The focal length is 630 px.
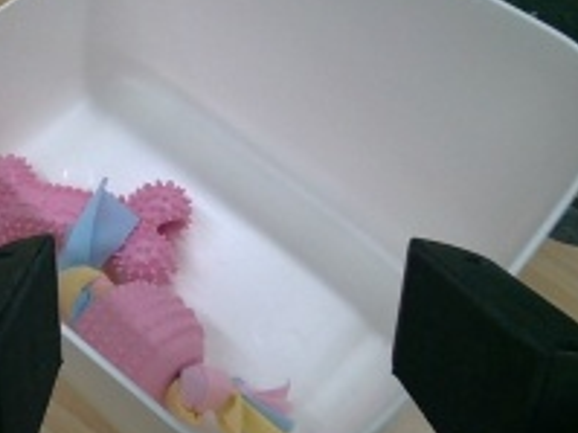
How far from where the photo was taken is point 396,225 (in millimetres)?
331

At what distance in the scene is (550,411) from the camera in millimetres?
75

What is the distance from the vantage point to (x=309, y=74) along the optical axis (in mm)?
315

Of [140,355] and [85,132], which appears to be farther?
[85,132]

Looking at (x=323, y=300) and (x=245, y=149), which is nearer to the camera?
(x=323, y=300)

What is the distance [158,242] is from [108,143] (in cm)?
9.7

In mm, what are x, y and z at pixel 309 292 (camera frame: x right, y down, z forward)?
(9, 39, 327)

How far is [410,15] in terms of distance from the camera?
26.4 cm

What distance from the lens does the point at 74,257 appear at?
0.289 metres

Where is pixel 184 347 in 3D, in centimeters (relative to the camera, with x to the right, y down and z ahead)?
(-4.5, 5.6, 26.4)

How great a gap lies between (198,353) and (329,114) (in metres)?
0.133

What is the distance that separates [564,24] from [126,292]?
1.432 meters

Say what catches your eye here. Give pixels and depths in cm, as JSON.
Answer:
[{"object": "bin", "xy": [283, 126], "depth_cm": 34.9}, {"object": "knobbly pink bone", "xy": [33, 199], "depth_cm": 30.3}]

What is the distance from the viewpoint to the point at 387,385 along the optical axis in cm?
29.3

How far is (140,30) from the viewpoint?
36.3 cm

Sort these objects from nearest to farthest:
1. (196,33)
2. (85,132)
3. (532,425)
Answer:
(532,425) → (196,33) → (85,132)

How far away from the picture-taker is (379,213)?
336 millimetres

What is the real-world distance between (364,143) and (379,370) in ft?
0.354
